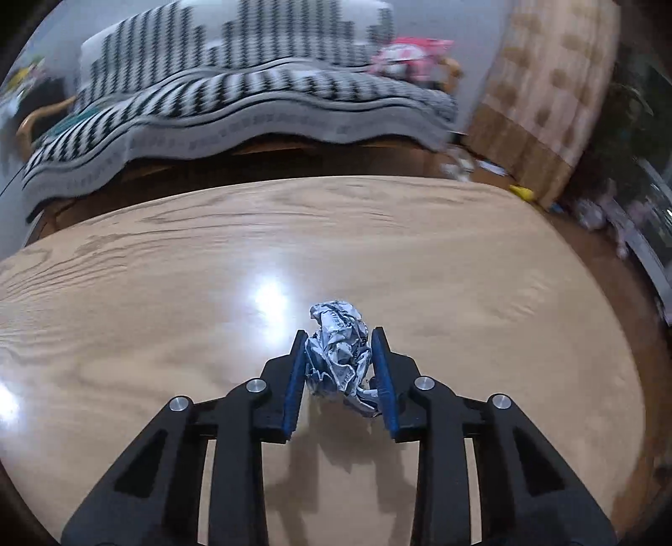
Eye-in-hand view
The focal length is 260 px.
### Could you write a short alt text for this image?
A dark two-fingered gripper holds a crumpled silvery wad above a wooden table in a living room.

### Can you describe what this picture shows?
A black gripper with blue-lined fingers holds a crumpled silver-grey wad over a shiny wooden table, with a sofa under a black-and-white patterned cover and a tan curtain behind it.

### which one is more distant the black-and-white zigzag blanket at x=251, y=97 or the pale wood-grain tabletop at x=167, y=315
black-and-white zigzag blanket

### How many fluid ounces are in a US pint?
There are 16 US fluid ounces in a US pint.

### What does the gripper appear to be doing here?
Gripping a crumpled silvery wad

